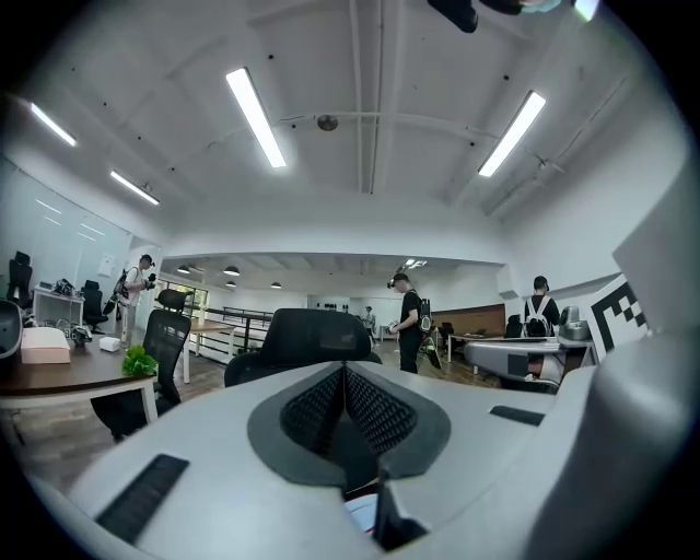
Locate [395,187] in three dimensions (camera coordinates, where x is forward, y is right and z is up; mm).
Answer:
(2716, 858, 1687)

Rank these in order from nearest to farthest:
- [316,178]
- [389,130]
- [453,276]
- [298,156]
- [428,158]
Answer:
1. [389,130]
2. [428,158]
3. [298,156]
4. [316,178]
5. [453,276]

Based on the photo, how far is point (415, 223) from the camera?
8.950 ft

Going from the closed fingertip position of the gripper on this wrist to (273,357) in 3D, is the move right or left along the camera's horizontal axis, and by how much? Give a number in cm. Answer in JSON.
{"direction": "left", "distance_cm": 21.2}

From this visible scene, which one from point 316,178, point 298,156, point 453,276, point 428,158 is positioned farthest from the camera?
point 453,276

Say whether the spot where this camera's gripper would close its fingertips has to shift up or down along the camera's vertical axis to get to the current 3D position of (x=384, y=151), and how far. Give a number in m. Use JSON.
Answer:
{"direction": "up", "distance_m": 1.901}

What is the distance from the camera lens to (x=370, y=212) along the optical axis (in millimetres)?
2821

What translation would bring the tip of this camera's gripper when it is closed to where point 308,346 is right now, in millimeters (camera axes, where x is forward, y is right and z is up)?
(369, -128, -150)

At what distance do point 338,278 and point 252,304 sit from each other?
117.40 inches

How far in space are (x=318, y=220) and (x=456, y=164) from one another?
248.8cm

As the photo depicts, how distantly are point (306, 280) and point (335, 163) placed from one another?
138.89 inches

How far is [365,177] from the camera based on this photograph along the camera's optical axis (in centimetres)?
253.5

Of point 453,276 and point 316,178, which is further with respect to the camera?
point 453,276

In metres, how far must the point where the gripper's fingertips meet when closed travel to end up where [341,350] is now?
0.451

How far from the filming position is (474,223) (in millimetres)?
2668

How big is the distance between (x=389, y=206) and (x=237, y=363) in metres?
3.108

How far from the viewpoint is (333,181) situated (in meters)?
2.772

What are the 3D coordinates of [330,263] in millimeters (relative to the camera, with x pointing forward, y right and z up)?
(4988, -530, 520)

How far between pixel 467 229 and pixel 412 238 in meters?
1.182

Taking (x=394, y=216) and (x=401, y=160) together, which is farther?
(x=394, y=216)

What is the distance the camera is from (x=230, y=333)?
231.3cm

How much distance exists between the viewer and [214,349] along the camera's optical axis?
8.158ft

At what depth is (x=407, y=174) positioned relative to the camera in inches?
94.33

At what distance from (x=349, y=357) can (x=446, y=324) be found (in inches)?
178.23

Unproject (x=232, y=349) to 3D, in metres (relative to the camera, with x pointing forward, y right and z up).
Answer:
(2.307, -1.929, -1.159)

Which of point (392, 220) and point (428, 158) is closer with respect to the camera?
point (428, 158)

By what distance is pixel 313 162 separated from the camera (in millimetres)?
2391
